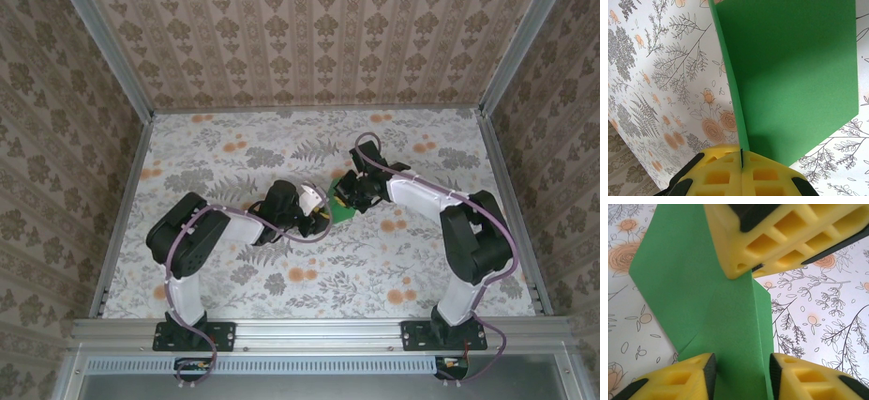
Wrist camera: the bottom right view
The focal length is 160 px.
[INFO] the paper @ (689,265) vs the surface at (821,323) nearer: the paper @ (689,265)
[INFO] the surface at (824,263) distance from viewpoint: 19.5 cm
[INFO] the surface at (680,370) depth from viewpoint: 7.1 cm
